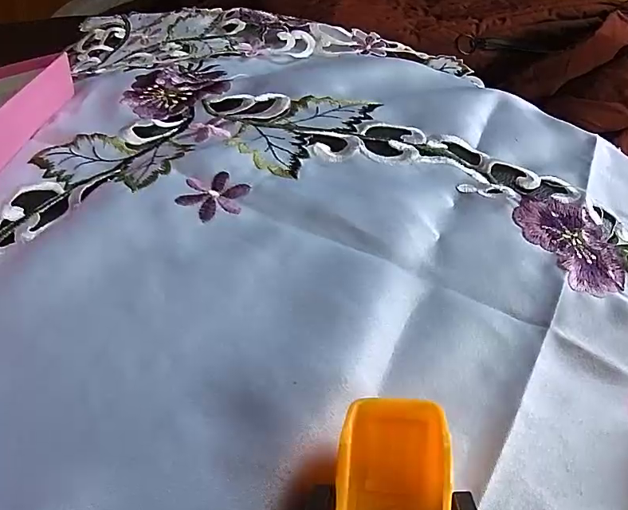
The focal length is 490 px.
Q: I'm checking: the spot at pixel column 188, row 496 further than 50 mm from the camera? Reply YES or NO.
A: YES.
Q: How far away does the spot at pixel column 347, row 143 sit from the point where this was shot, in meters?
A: 0.228 m.
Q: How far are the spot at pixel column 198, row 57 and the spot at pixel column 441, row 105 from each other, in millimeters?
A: 163 mm.
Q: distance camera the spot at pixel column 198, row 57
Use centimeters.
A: 31.0 cm.
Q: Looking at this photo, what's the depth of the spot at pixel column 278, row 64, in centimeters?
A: 31.0 cm.
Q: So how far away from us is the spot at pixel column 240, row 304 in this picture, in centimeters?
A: 15.5 cm.
